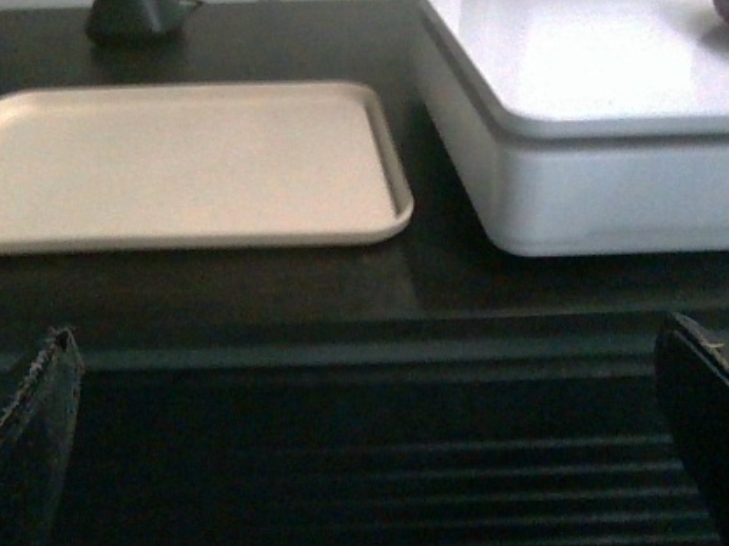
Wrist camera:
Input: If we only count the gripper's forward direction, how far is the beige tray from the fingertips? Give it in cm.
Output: Around 34.7cm
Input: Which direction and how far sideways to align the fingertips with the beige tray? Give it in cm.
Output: Left: 1.4cm
